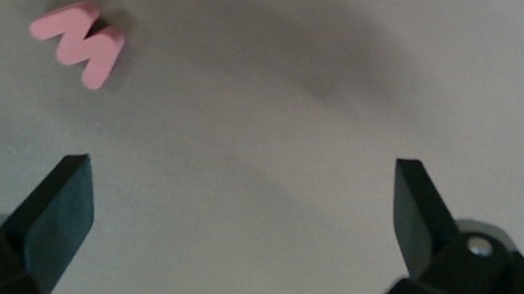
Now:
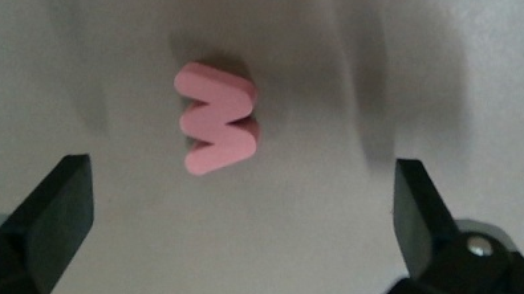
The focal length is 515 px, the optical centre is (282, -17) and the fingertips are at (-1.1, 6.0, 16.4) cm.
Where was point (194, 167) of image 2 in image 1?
[94, 84]
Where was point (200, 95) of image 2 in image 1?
[54, 31]
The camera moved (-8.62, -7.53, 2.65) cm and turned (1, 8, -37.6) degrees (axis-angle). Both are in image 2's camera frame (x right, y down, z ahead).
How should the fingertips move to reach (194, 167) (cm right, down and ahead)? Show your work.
Same point in image 1: (94, 84)
Lens distortion: small
Corrected for the turn = (94, 84) rotated by (-1, -8, 37.6) degrees = (-16, -69)
Disparity in y = -69 - 167 = -236 px
Pixels from centre = -69 - (-17) = -52 px
Depth = (focal length · move down - pixels from centre · move ahead) / disparity = (515 · (-7.53) - (-52) · 2.65) / (-236) = (-3877.95 - (-137.8)) / (-236) = -3740.15 / (-236) = 15.8 cm
Right of the camera = (x - centre x) · depth / focal length = (194 - 282) · 15.8 / 515 = -2.7 cm
Down from the camera = (y - centre y) · depth / focal length = (167 - (-17)) · 15.8 / 515 = 5.6 cm
Offset = (right, down, depth) - fingertips = (-2.7, 5.6, 15.8) - (-1.1, 6.0, 16.4) = (-1.6, -0.4, -0.6) cm
If I closed now, would that point be between the fingertips? yes
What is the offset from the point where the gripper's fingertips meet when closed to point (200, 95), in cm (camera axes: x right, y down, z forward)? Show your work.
Same point in image 1: (54, 31)
Lens distortion: small
Corrected for the turn = (54, 31) rotated by (-1, -8, 37.6) degrees = (-16, -141)
Disparity in y = -141 - 95 = -236 px
Pixels from centre = -141 - (-17) = -124 px
Depth = (focal length · move down - pixels from centre · move ahead) / disparity = (515 · (-7.53) - (-124) · 2.65) / (-236) = (-3877.95 - (-328.6)) / (-236) = -3549.35 / (-236) = 15.0 cm
Right of the camera = (x - centre x) · depth / focal length = (200 - 282) · 15.0 / 515 = -2.4 cm
Down from the camera = (y - centre y) · depth / focal length = (95 - (-17)) · 15.0 / 515 = 3.3 cm
Offset = (right, down, depth) - fingertips = (-2.4, 3.3, 15.0) - (-1.1, 6.0, 16.4) = (-1.3, -2.7, -1.4) cm
If I closed now, would that point be between the fingertips? no
